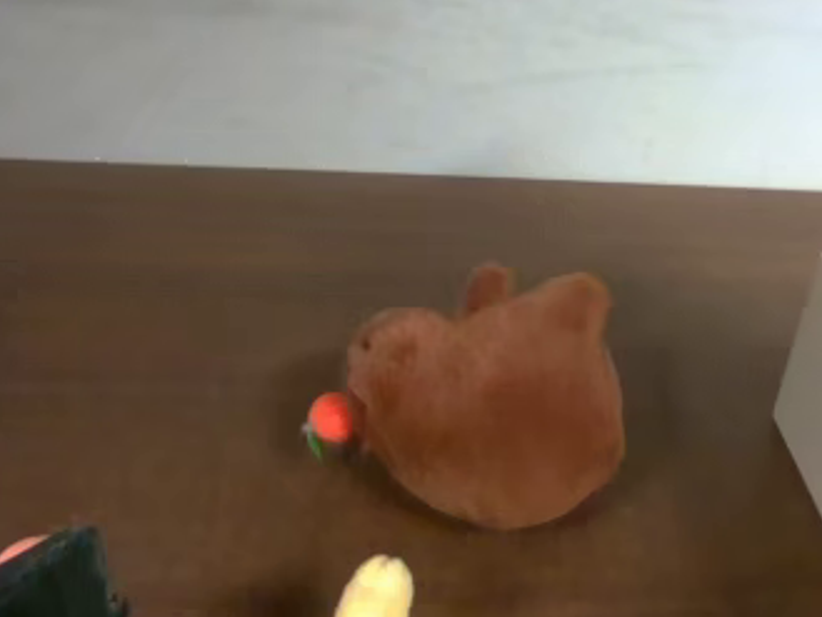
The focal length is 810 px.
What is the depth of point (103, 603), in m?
0.093
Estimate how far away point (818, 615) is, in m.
0.298
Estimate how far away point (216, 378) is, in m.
0.394
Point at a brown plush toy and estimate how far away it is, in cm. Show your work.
Position in the image: (483, 410)
Opposite edges: (379, 314), (621, 455)
Size in pixels = sqrt((621 - 379)^2 + (455 - 314)^2) = 280 px
Actual size ≈ 11.0 cm
Distance from the camera = focal length * actual size / size in pixels = 810 * 11.0 / 280 = 31.8 cm
